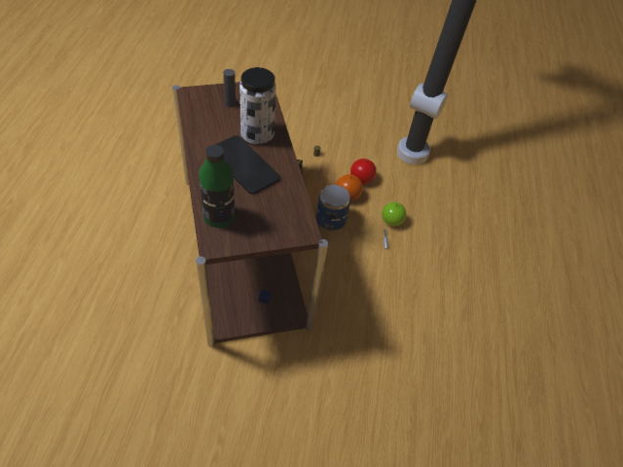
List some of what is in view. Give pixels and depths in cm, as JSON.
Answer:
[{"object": "jar", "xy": [257, 105], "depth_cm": 107.8}, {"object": "bottle", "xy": [217, 188], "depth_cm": 93.4}, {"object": "phone", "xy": [248, 165], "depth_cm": 111.2}, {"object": "cylinder", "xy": [229, 88], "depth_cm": 119.1}]

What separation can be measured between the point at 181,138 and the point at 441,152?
0.777 m

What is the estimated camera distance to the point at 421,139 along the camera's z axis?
62.05 inches

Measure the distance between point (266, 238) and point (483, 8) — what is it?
170.1cm

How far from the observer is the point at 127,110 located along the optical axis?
1679mm

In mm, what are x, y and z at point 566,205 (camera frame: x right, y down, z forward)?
(714, -78, 1575)

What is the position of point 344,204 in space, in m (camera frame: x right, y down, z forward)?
(0.081, -0.072, 1.381)

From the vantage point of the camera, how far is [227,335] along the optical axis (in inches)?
47.92

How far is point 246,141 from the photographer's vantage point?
3.833 ft

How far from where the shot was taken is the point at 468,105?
1826 mm

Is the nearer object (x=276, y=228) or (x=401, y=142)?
(x=276, y=228)

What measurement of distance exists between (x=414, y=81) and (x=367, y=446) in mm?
1245

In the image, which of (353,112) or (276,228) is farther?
(353,112)

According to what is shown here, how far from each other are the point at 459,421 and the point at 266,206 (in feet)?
1.977

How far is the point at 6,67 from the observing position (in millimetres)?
1763

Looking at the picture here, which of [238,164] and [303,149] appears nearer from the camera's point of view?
[238,164]

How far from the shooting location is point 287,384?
3.854ft

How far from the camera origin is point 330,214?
1395mm
